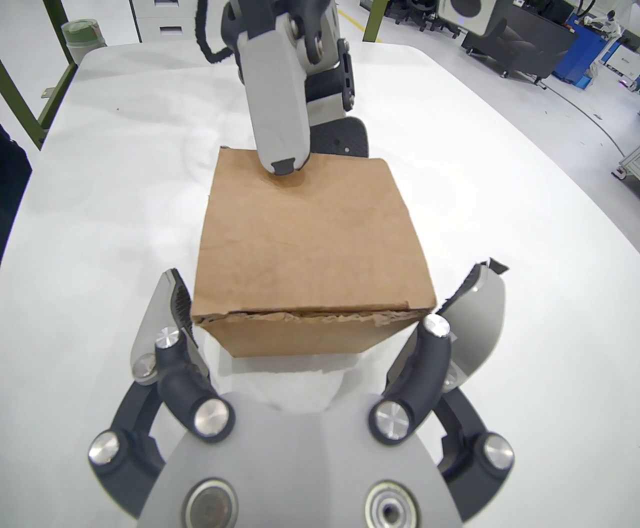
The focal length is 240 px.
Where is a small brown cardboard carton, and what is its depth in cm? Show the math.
Location: (312, 261)
Opposite edges: (199, 250), (426, 265)
Apparent size = sqrt((426 - 199)^2 + (265 - 250)^2) = 227 px
Physical size: about 7.8 cm
Depth = focal length * physical size / apparent size = 240 * 7.8 / 227 = 8.2 cm
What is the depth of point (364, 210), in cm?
9.8
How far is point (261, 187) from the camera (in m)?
0.097
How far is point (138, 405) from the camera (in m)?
0.070
